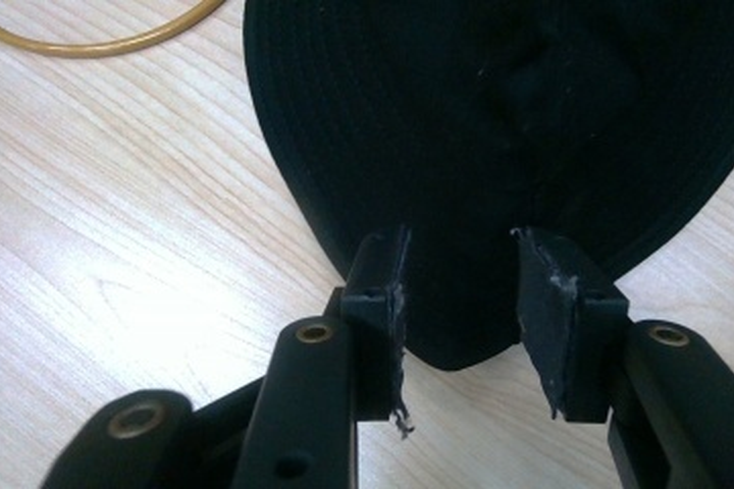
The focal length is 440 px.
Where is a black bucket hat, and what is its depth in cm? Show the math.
Position in the image: (469, 119)
Edge pixels: (288, 184), (718, 184)
Span in pixels = 718 - 288 = 430 px
Physical span: about 18.1 cm
Depth = focal length * physical span / span in pixels = 440 * 18.1 / 430 = 18.5 cm
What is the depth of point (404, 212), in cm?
17.5
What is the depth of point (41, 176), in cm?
18.7
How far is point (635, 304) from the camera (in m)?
0.179
